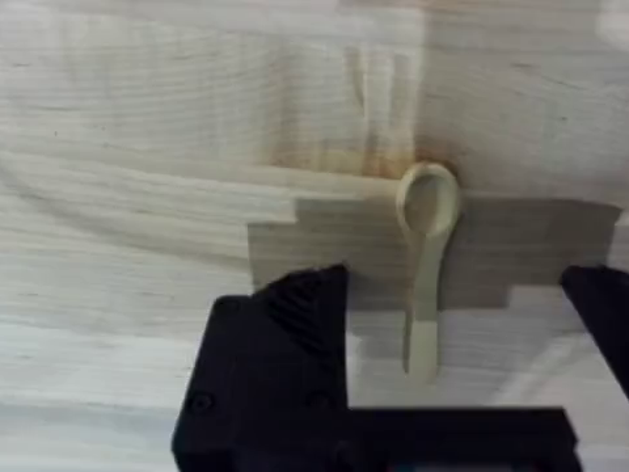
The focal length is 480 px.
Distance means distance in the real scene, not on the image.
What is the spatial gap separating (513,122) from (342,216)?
2.91 inches

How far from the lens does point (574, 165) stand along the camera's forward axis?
17.8cm

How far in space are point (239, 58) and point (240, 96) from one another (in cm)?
1.3

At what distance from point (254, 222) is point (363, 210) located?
45 millimetres

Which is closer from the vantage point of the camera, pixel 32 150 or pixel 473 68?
pixel 473 68

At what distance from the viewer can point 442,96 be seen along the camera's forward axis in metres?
0.170

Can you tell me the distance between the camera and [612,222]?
0.615 feet

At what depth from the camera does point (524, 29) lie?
6.21 inches

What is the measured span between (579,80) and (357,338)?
0.140 m

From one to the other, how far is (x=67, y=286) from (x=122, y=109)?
0.087 metres

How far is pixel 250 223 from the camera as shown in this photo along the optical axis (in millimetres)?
198

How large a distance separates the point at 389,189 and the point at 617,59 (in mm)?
91

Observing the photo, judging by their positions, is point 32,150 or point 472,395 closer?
point 32,150

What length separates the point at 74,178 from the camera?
0.193m

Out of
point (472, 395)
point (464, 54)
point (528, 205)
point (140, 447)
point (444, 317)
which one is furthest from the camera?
point (140, 447)

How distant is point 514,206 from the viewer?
18.7cm

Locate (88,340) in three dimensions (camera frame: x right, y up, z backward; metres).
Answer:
(-0.105, -0.049, -0.230)

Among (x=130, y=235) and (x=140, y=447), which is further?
(x=140, y=447)

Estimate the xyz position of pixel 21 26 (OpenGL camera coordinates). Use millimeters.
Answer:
(-98, 70, -169)

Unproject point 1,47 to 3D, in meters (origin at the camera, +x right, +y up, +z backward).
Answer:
(-0.107, 0.064, -0.172)

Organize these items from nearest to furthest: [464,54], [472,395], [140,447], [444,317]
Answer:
[464,54] < [444,317] < [472,395] < [140,447]

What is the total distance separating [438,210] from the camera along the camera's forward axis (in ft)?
0.617

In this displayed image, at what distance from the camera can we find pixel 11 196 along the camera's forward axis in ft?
0.650
